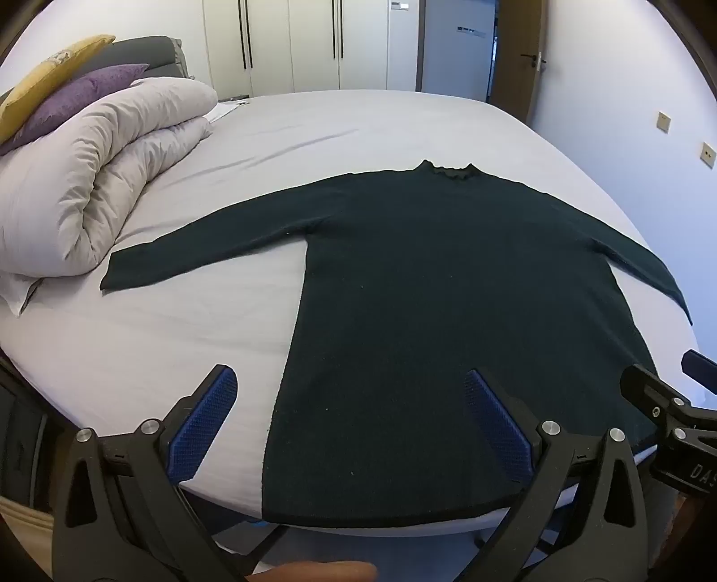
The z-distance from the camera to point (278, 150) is 0.606 m.
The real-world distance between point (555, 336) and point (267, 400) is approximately 0.298 m.
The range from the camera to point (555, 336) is 0.242 m.
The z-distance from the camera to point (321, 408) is 0.208 m.
